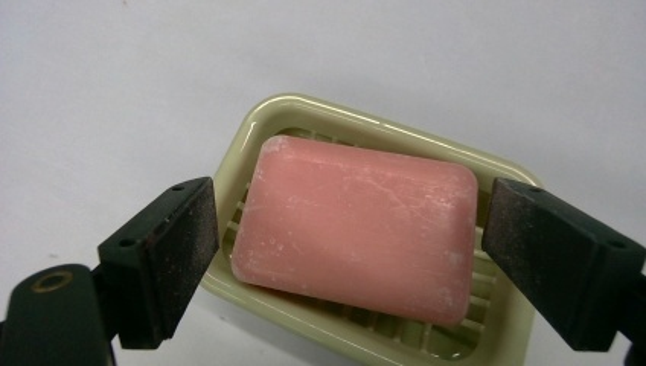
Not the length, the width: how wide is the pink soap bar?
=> Around 5cm.
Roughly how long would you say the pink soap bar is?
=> Around 8cm.
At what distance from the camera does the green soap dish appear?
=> Around 11cm.
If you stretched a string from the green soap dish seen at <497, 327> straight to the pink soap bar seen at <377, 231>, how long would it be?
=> Around 5cm.
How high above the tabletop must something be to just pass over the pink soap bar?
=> Around 5cm.
